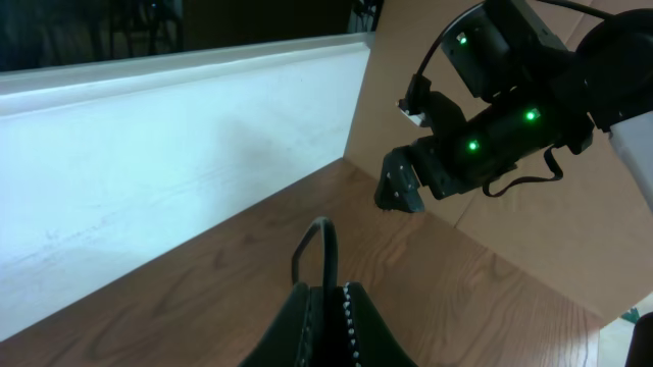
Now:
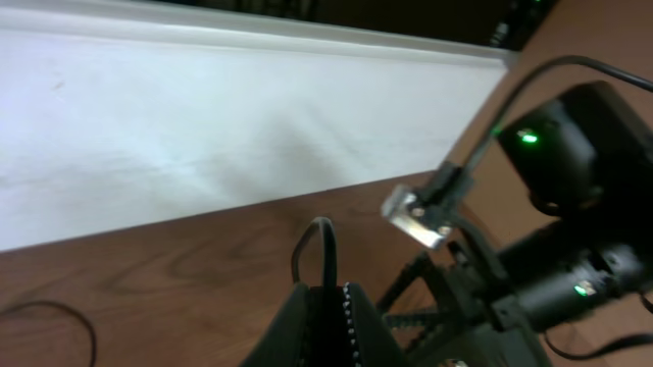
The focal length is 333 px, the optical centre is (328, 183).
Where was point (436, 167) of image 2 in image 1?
[342, 154]
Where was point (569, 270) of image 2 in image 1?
moved
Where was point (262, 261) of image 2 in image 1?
[198, 304]
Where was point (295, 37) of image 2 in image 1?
[147, 76]
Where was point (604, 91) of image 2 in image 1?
moved
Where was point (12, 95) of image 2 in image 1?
out of view
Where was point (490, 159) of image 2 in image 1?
[385, 132]
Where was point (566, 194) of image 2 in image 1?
moved
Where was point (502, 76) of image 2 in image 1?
[368, 56]
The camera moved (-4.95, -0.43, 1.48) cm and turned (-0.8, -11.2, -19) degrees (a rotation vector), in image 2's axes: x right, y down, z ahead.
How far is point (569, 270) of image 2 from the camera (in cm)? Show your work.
Match in image 1: it moved, so can't triangulate
Estimated depth ≈ 19.0 cm
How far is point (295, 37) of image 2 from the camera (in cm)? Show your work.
Match in image 1: (147, 76)
Lens distortion: small
With the camera's turn undone = (147, 76) rotated by (0.8, 11.2, 19) degrees = (263, 39)
Parallax in x = 263 − 295 = -32 px
Pixels from centre = 263 − 328 = -65 px
Depth = (focal length × move right − pixels from centre × move ahead) ÷ parallax = (333 × (-4.95) − (-65) × 1.48) ÷ (-32) = (-1648.35 − (-96.2)) ÷ (-32) = -1552.15 ÷ (-32) = 48.5 cm
